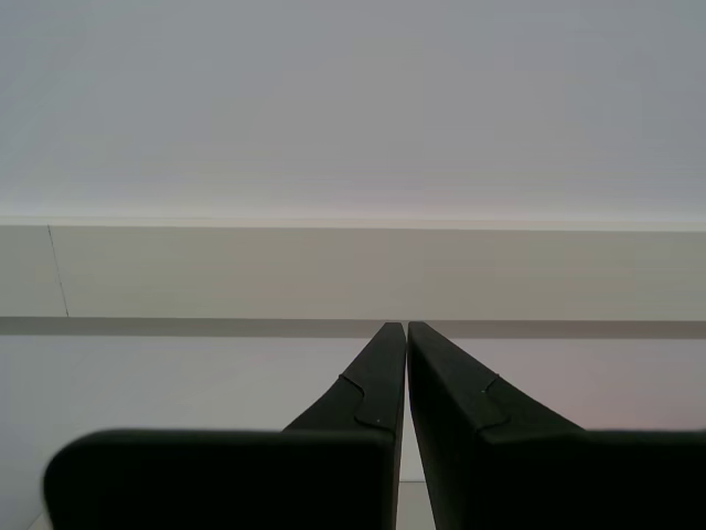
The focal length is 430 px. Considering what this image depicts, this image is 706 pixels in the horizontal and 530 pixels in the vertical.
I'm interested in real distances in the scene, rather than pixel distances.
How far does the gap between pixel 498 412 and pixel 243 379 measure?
0.625 m

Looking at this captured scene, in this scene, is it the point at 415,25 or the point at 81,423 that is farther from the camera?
the point at 81,423

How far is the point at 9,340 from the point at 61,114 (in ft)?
1.077

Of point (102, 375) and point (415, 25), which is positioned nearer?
point (415, 25)

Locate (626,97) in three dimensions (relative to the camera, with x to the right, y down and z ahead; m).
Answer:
(0.298, -0.191, 0.483)

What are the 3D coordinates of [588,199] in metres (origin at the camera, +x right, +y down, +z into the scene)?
(0.273, -0.081, 0.520)

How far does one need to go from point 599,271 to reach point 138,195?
0.576 m

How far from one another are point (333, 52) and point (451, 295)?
0.317 m

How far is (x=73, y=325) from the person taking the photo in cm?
58.9

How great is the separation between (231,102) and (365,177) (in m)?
0.176

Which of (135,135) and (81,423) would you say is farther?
(81,423)

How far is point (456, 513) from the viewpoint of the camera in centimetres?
6.7

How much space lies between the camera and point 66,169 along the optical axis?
1.691 feet

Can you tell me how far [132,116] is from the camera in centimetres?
49.6

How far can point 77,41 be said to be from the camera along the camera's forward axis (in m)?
0.471

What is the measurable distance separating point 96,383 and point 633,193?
0.768 m

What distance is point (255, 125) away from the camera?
49.8 cm

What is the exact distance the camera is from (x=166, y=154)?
50.9 cm

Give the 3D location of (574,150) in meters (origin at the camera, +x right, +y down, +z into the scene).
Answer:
(0.247, -0.135, 0.502)

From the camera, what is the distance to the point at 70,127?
500 mm

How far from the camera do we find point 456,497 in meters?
0.067
